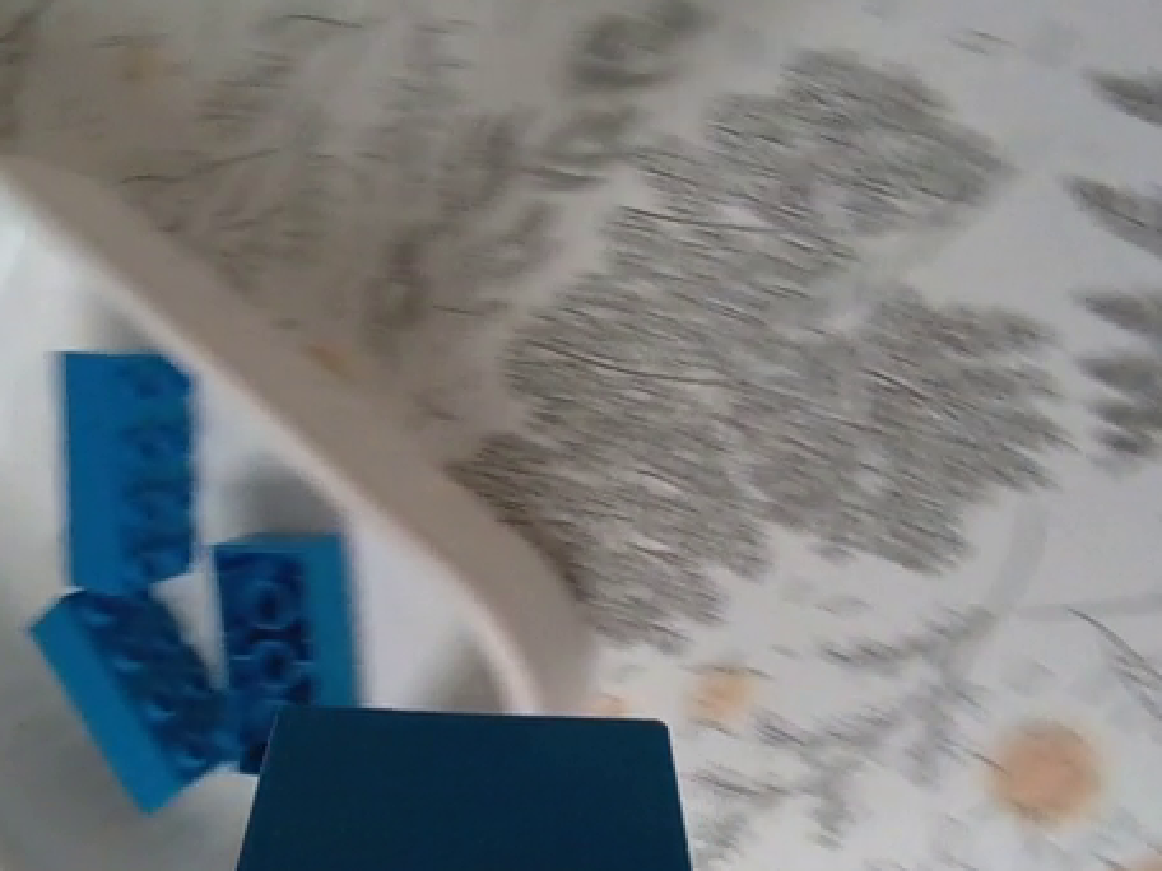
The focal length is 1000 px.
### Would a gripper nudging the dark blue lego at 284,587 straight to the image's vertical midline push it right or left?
Right

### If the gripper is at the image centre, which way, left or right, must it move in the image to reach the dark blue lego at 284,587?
Left

